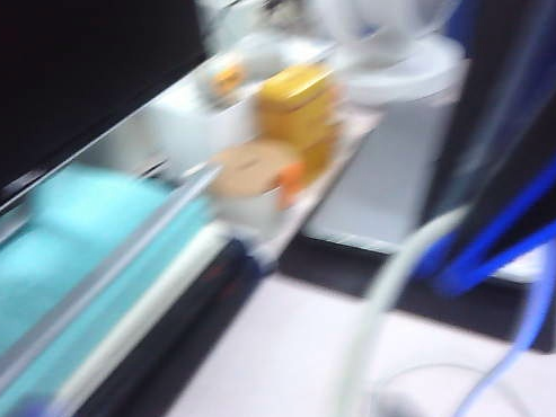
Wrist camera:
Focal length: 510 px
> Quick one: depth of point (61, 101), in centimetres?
38.5cm
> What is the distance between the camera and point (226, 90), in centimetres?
57.7cm
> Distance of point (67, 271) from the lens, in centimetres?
42.0cm
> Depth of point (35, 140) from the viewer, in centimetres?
37.1cm
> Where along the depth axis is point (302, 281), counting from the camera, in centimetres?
52.1cm
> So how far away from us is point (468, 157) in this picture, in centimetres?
9.6cm
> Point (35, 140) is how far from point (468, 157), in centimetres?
35.0cm
